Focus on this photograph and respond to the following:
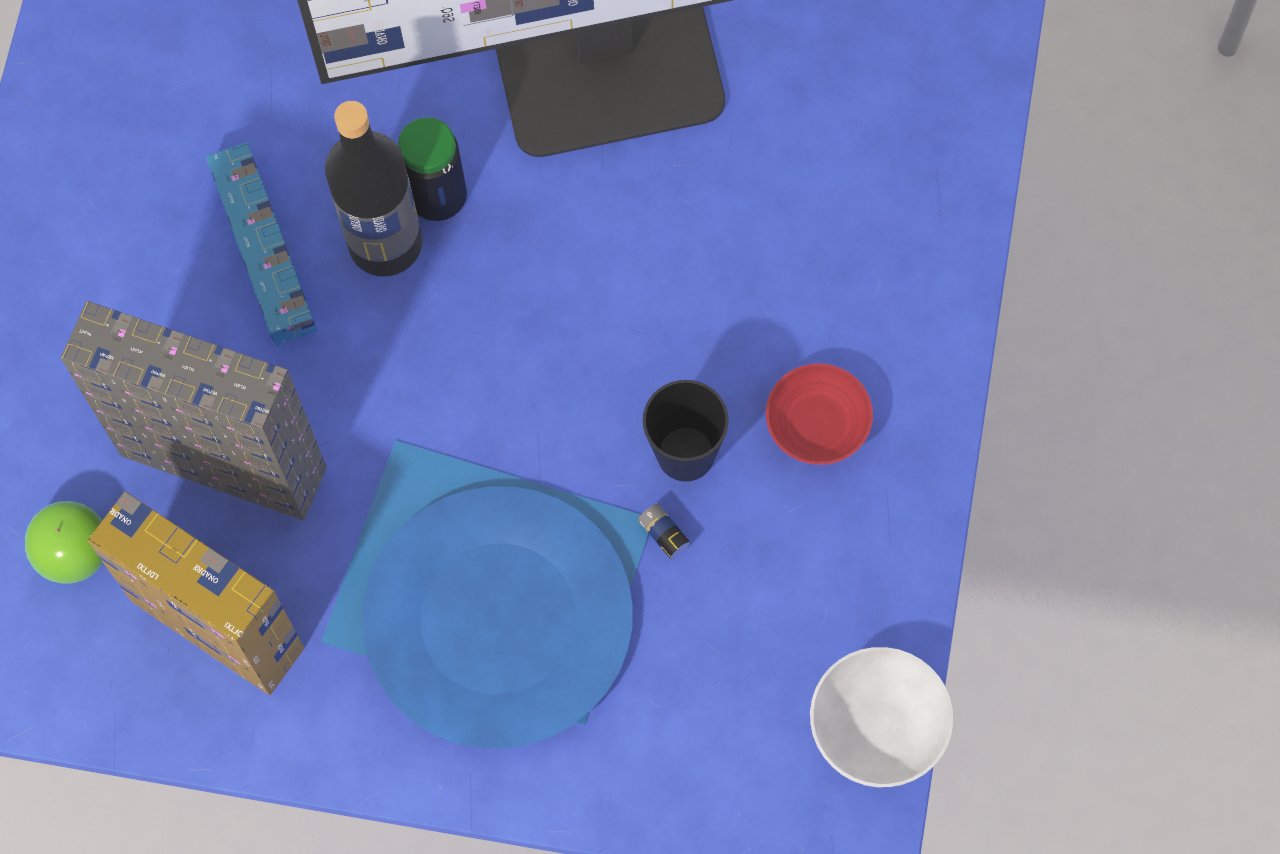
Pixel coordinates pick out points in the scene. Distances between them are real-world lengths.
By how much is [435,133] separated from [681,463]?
1.335 ft

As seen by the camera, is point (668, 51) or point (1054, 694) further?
point (1054, 694)

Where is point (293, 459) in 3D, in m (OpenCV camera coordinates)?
(-0.325, 0.030, 2.665)

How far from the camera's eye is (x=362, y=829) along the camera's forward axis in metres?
3.551

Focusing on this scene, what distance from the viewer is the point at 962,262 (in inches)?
112.72

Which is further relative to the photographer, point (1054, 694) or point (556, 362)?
point (1054, 694)

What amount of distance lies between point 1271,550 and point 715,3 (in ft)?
4.038

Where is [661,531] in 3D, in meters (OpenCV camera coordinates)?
(0.021, 0.101, 2.749)

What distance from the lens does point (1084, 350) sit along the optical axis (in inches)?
147.11

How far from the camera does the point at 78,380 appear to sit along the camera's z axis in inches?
102.18

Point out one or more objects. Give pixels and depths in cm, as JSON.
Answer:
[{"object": "battery", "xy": [664, 531], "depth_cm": 274.9}, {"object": "cup", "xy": [685, 428], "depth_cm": 280.8}]

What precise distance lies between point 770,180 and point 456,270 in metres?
0.333

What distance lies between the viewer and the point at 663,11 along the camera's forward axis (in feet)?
9.315

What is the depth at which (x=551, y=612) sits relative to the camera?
108.16 inches

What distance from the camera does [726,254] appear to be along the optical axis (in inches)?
113.02

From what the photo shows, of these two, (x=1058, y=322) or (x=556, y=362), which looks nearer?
(x=556, y=362)

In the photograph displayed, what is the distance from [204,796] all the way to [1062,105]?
146.4 cm

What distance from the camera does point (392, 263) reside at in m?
2.842
